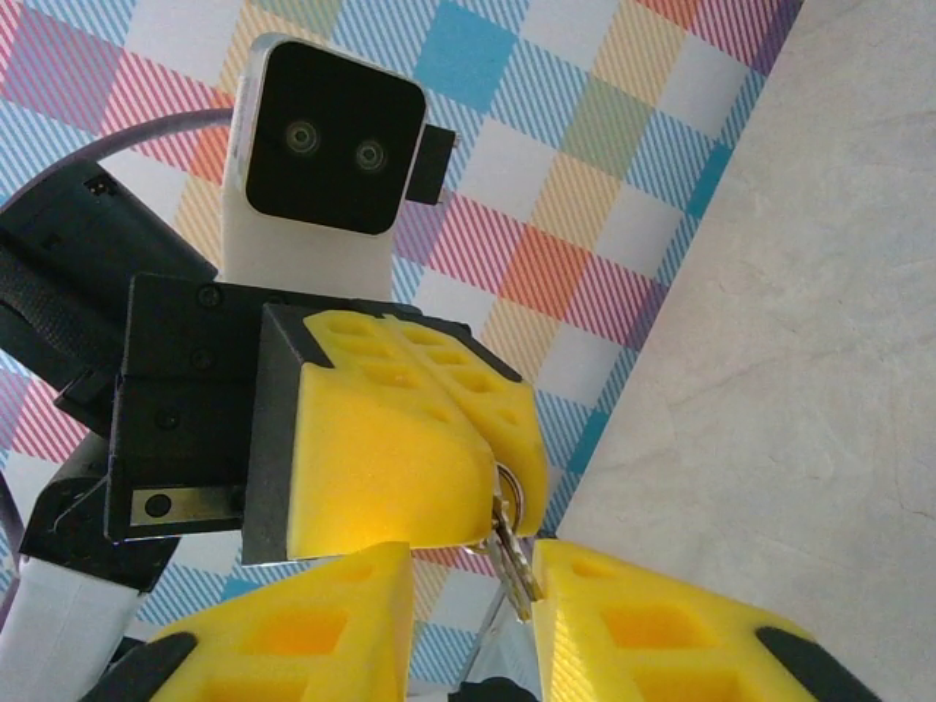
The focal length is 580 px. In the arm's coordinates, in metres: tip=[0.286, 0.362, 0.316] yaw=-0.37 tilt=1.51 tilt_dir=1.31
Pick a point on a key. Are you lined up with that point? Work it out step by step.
Key: at (508, 553)
Where the gripper would land if it went straight down: (470, 569)
Gap right in the picture ≈ 0.008 m
Gap up in the picture ≈ -0.001 m
Picture right, in the arm's axes = (cos(yaw), sin(yaw)) = (cos(-0.37), sin(-0.37)) = (0.932, -0.362)
Picture up, in the arm's axes = (-sin(yaw), cos(yaw)) = (0.362, 0.932)
Move = gap right × picture right + gap up × picture up = 0.008 × (0.932, -0.362) + (-0.001) × (0.362, 0.932) = (0.007, -0.004) m
Goal = tip + move = (0.286, 0.362) + (0.007, -0.004) = (0.293, 0.358) m
Distance to move = √(0.007² + (-0.004)²) = 0.008 m
Lined up (within 0.02 m)? 0.008 < 0.02, so yes
